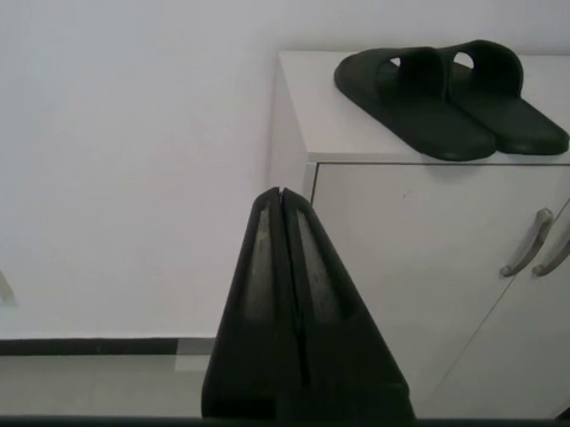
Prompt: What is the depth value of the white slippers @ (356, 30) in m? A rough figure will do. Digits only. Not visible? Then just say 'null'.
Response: null

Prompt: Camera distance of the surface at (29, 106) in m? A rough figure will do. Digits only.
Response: 0.46

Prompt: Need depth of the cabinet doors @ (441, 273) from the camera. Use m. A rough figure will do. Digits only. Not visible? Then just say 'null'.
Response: 0.38

